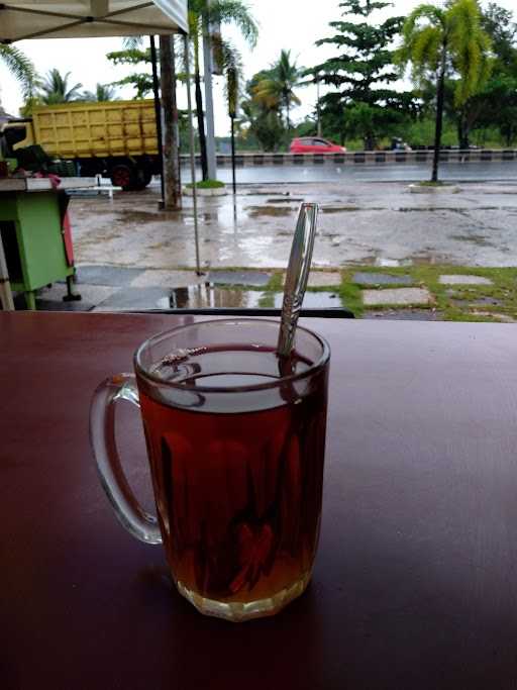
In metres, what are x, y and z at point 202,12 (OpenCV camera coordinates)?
(-1.12, -6.66, 11.51)

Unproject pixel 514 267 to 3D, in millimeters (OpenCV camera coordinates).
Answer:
(2046, -622, 4586)

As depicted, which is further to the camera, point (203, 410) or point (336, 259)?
point (336, 259)

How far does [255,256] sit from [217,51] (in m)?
7.85

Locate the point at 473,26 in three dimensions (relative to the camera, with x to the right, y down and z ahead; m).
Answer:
(3.89, -5.77, 10.41)

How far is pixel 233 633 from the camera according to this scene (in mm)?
347

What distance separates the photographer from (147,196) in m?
12.0

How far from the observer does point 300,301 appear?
389mm

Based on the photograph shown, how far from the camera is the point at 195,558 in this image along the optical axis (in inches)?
14.2

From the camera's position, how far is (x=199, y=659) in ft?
1.08

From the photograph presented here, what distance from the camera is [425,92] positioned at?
23.5 metres

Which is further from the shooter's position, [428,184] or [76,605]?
[428,184]

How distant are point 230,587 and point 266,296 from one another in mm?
3533

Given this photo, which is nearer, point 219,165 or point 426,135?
point 219,165

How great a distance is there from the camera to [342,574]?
15.5 inches

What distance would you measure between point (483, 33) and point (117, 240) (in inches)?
345

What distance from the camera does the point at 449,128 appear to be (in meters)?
36.9

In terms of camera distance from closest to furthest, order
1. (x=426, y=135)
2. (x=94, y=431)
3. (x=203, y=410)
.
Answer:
(x=203, y=410), (x=94, y=431), (x=426, y=135)

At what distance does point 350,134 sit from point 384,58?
182 inches

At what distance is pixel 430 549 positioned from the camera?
0.42 m

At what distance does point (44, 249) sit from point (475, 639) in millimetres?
3764

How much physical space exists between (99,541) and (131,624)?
0.09 m

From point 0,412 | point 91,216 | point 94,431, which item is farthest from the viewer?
point 91,216
